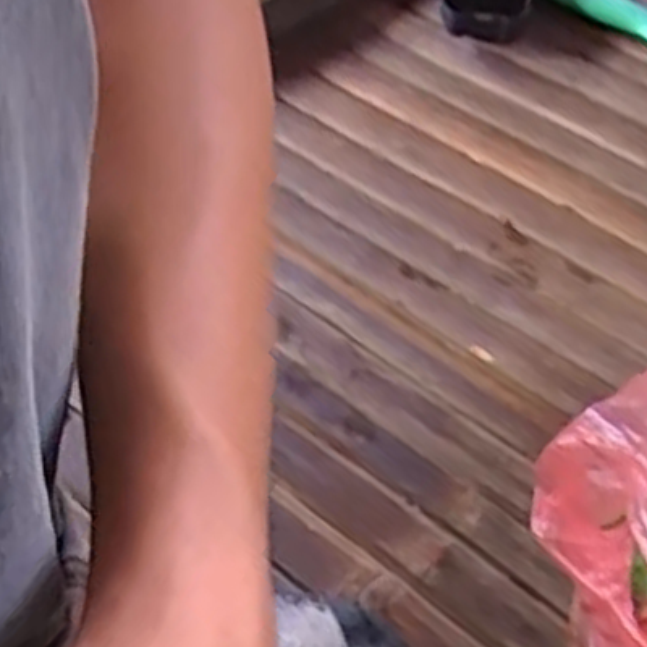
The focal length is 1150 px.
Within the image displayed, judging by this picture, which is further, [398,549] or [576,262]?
[576,262]

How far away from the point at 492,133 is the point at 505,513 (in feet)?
0.786

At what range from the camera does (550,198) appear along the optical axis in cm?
62.0

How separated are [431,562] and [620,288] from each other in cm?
17.8

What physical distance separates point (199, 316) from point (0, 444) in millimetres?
71

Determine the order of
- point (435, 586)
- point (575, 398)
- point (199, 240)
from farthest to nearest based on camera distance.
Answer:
point (575, 398) > point (435, 586) > point (199, 240)

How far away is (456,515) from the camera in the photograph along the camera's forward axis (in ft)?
1.665

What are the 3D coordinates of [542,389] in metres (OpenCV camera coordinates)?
(0.103, 0.031, 0.544)

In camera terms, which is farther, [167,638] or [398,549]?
[398,549]

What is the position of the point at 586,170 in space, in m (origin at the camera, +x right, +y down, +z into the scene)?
(0.145, -0.084, 0.631)

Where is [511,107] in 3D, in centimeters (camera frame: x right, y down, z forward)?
(10.9, -12.5, 65.9)

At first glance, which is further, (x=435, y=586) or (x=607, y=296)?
(x=607, y=296)

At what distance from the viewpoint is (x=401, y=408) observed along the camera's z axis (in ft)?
1.777

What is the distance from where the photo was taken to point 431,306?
0.574 meters

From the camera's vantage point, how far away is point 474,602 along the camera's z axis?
48.5 centimetres

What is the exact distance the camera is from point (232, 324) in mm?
275

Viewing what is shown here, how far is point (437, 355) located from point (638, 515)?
0.785 ft

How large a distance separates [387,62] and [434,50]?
29 millimetres

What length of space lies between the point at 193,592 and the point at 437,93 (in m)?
0.487

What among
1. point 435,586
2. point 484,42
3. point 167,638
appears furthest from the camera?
point 484,42

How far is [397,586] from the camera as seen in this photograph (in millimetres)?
491

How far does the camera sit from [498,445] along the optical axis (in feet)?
1.735

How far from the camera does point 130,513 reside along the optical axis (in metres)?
0.249
